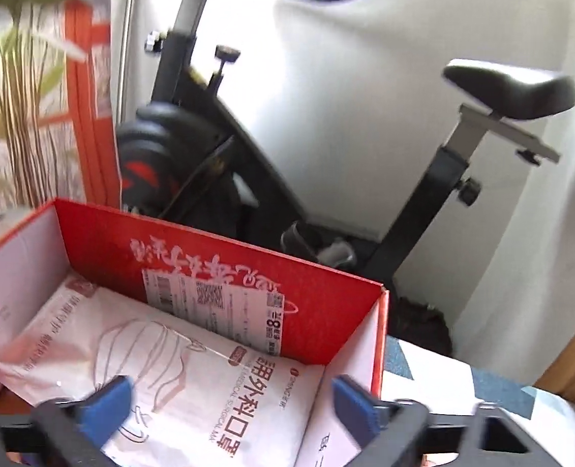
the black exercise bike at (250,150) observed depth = 766 mm
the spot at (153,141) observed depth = 808 mm
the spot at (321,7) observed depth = 822 mm
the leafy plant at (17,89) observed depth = 450 mm
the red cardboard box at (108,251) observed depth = 313 mm
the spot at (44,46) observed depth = 468 mm
